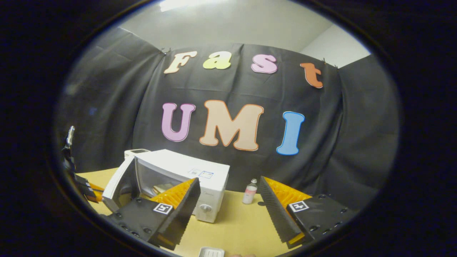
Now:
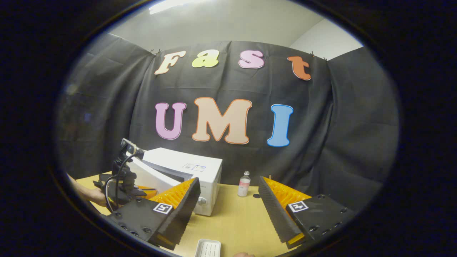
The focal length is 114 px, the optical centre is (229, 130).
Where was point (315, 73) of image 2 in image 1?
[327, 81]
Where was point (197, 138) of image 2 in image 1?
[205, 142]
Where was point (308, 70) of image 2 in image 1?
[320, 78]
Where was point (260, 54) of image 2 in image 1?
[273, 59]
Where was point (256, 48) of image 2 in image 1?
[269, 52]
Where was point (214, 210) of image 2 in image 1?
[218, 217]
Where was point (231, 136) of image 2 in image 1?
[240, 142]
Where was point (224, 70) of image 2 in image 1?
[236, 73]
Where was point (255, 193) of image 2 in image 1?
[260, 201]
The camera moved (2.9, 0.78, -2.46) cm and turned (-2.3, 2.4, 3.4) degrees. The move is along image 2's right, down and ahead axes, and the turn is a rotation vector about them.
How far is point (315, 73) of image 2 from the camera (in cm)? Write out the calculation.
In image 1: (327, 81)
Lens distortion: too large to triangulate
Depth by eye ≈ 60.5 cm
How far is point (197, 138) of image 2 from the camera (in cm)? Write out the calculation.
In image 1: (205, 142)
Lens distortion: small
Corrected for the turn = (205, 142) rotated by (2.3, -2.4, -3.4) degrees = (201, 139)
Disparity in x = 201 - 197 = 4 px, too small to triangulate
Depth by eye ≈ 71.3 cm
